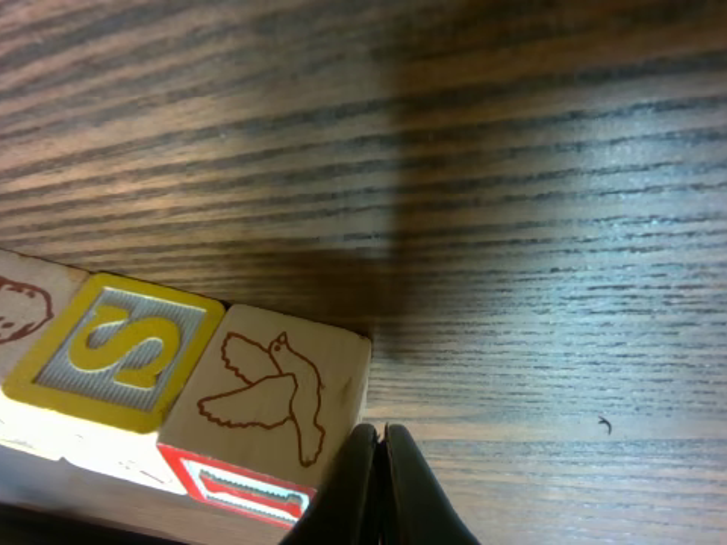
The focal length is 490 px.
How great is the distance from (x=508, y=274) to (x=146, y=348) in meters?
0.067

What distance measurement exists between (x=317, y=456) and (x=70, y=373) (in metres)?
0.048

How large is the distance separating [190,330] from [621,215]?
0.077m

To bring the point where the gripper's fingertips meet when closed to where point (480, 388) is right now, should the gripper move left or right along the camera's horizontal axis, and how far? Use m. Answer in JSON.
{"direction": "right", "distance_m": 0.021}

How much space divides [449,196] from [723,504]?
0.335 feet

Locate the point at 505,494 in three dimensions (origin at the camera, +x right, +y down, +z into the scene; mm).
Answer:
(39, 61, 134)

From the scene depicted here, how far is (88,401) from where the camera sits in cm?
8.7

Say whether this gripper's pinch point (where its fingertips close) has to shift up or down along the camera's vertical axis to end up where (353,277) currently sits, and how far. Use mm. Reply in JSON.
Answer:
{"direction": "up", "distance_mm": 34}

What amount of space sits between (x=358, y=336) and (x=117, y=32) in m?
0.062

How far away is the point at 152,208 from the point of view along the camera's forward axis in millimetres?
84

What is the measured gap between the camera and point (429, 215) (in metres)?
0.069

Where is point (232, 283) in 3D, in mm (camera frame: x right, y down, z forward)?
(-25, 2, 94)

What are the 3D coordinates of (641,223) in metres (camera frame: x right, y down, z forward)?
(0.035, -0.006, 0.061)

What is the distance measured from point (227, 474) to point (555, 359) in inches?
2.37

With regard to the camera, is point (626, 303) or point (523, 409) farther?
point (523, 409)

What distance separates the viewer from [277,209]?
76 millimetres

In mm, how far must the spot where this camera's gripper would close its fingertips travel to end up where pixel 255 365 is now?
28

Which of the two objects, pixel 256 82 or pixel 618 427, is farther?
pixel 618 427

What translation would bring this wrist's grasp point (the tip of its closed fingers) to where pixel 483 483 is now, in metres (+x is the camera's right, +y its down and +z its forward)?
(0.031, 0.023, 0.038)

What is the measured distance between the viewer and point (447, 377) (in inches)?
3.87

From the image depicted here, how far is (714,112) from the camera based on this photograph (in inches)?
1.94

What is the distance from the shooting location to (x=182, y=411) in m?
0.086

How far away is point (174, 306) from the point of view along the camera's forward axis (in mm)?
99

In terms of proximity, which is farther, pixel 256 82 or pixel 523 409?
pixel 523 409

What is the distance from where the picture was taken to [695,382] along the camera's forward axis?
80 millimetres
